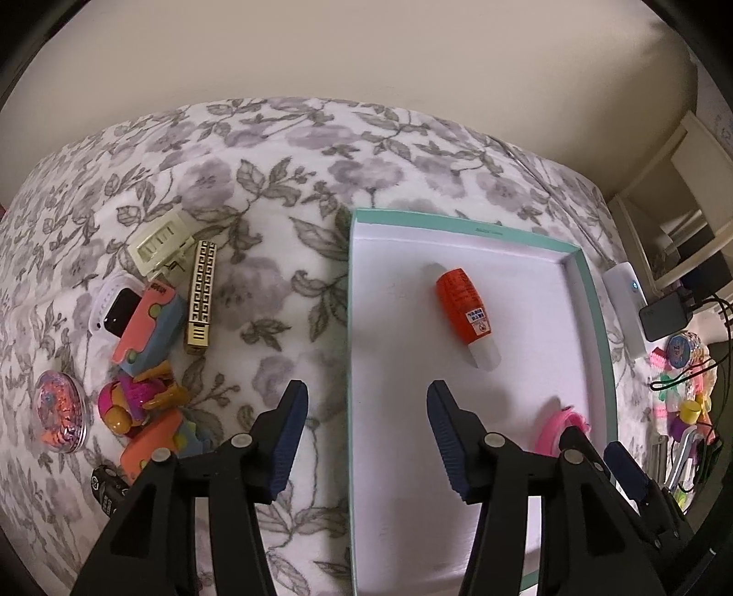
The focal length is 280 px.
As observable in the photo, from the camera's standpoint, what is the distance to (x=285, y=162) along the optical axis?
23.8 centimetres

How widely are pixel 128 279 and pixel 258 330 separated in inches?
4.43

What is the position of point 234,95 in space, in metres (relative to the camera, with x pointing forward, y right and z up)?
(0.276, -0.186, 0.314)

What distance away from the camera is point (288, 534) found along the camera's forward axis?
13.8 centimetres

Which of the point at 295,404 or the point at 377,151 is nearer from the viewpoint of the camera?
the point at 295,404

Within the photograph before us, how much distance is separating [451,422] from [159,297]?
0.640 feet

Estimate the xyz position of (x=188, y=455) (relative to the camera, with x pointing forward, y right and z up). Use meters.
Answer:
(0.131, -0.107, -0.085)

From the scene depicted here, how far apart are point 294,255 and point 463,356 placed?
0.475ft

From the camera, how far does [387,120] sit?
0.932ft

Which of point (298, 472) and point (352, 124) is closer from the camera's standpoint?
point (298, 472)

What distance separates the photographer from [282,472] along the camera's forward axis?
0.07 metres

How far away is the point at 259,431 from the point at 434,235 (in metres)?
0.19

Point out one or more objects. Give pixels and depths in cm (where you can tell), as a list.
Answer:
- round toy (133, 404): 11.3 cm
- orange glue bottle (465, 308): 18.4 cm
- glitter disc (60, 411)
- gold lighter (200, 296): 16.7 cm
- cream plug (158, 243): 16.8 cm
- teal-rimmed white tray (591, 295): 20.7 cm

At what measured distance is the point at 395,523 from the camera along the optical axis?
0.482 feet

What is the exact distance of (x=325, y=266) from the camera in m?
0.21

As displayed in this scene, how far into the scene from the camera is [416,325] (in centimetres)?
19.6

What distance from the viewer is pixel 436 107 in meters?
0.30

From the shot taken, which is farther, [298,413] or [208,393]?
[208,393]
